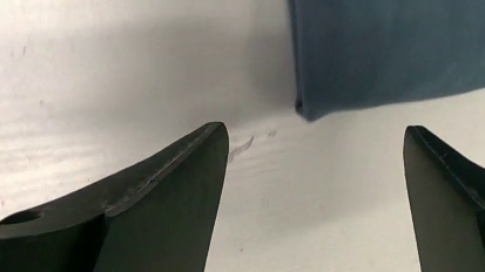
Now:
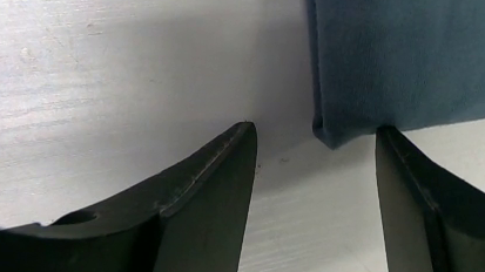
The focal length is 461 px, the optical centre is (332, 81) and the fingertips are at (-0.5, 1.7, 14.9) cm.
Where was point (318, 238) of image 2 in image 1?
[302, 202]
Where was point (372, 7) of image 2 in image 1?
[339, 10]
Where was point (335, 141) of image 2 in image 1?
[312, 117]
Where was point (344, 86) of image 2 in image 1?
[318, 72]
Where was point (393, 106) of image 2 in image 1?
[356, 87]
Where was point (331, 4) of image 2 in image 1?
[307, 7]
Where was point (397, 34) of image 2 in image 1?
[357, 31]
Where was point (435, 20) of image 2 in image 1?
[386, 20]
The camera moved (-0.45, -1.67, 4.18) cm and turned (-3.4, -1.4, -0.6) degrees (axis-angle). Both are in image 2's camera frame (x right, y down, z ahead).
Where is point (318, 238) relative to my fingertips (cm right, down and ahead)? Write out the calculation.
Same point in image 1: (302, 202)
Lens distortion: small
With the camera's turn undone = (302, 202) rotated by (3.4, 1.4, 0.6) degrees = (313, 173)
Disparity in y = 173 - 238 = -65 px
Pixels from centre = 173 - 81 = 92 px
Depth = (focal length * move down - pixels from centre * move ahead) / disparity = (461 * (-1.67) - 92 * 4.18) / (-65) = (-769.87 - 384.56) / (-65) = -1154.43 / (-65) = 17.8 cm
Right of the camera = (x - centre x) * depth / focal length = (318 - 332) * 17.8 / 461 = -0.5 cm
Down from the camera = (y - centre y) * depth / focal length = (238 - 81) * 17.8 / 461 = 6.1 cm
Offset = (right, down, depth) - fingertips = (-0.5, 6.1, 17.8) - (-0.5, 1.7, 14.9) = (0.0, 4.4, 2.9) cm
Is that point where the fingertips would close? no
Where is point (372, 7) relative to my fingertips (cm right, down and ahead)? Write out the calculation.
Same point in image 1: (339, 10)
Lens distortion: small
With the camera's turn undone = (339, 10) rotated by (3.4, 1.4, 0.6) degrees = (351, -18)
Disparity in y = -18 - 7 = -25 px
Pixels from centre = -18 - 81 = -99 px
Depth = (focal length * move down - pixels from centre * move ahead) / disparity = (461 * (-1.67) - (-99) * 4.18) / (-25) = (-769.87 - (-413.82)) / (-25) = -356.05 / (-25) = 14.2 cm
Right of the camera = (x - centre x) * depth / focal length = (372 - 332) * 14.2 / 461 = 1.2 cm
Down from the camera = (y - centre y) * depth / focal length = (7 - 81) * 14.2 / 461 = -2.3 cm
Offset = (right, down, depth) - fingertips = (1.2, -2.3, 14.2) - (-0.5, 1.7, 14.9) = (1.7, -4.0, -0.7) cm
Is that point where the fingertips would close? no
